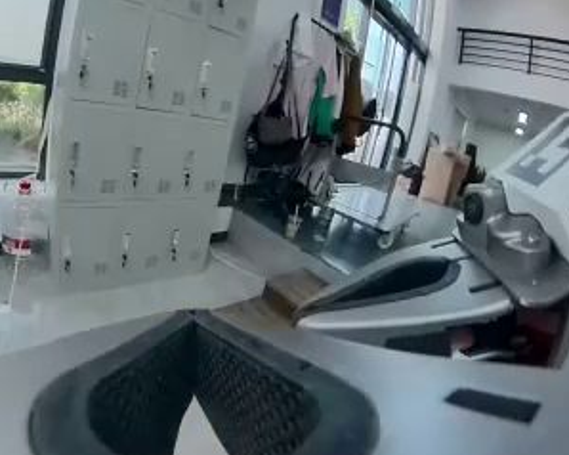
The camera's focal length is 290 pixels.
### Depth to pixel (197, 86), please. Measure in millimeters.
1246

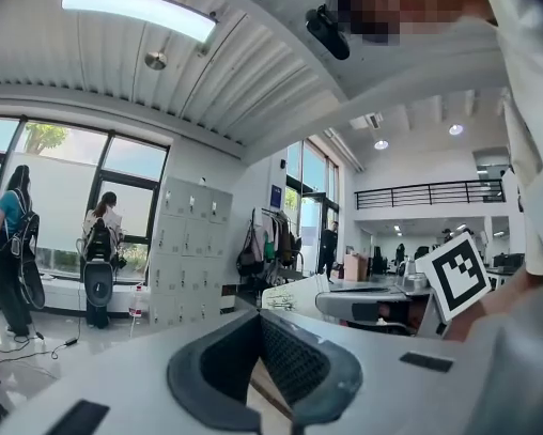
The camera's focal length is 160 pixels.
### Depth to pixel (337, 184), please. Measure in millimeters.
6588

